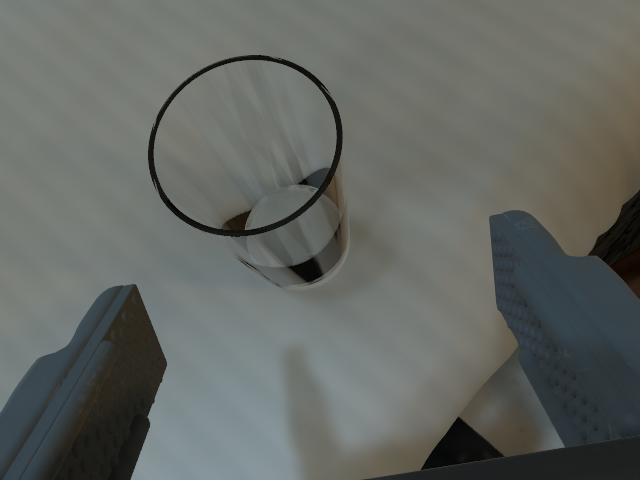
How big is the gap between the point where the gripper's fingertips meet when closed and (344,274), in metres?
0.157

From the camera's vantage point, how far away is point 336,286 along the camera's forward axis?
0.308m

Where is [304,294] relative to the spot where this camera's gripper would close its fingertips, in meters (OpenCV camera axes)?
(-0.008, 0.016, 0.157)

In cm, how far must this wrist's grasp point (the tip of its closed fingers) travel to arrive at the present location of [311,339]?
15.2

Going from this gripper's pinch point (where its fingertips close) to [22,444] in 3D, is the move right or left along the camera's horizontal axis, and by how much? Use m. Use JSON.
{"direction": "left", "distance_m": 0.052}

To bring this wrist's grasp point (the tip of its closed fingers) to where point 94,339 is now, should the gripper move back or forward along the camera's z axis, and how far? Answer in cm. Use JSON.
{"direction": "back", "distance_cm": 2.6}

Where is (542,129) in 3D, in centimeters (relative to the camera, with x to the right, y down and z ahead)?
(12.7, -6.3, 31.7)

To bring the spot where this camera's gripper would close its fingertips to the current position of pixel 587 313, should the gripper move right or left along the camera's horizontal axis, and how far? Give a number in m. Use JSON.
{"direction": "right", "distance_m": 0.048}

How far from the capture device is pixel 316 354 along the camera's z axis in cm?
29.7

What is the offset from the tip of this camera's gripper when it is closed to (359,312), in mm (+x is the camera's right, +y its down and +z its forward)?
(22, 25, 150)

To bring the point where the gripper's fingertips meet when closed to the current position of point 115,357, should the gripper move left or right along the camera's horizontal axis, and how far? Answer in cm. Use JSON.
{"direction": "left", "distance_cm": 4.6}

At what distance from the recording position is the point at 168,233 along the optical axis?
32.6cm

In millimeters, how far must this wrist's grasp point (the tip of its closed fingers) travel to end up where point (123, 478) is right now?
65

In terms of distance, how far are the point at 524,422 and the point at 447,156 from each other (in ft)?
1.877

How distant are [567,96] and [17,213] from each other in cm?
33.9

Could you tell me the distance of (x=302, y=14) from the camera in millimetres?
359

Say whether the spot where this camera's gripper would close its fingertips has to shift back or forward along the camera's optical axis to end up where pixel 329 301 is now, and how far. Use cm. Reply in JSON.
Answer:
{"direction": "forward", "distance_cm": 15.4}

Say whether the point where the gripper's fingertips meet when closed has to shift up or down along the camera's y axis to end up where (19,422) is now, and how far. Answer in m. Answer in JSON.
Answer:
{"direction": "down", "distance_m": 0.019}

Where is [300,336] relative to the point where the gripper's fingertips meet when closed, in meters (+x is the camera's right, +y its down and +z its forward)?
(-0.010, 0.038, 0.148)

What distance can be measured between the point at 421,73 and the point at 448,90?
0.020 meters
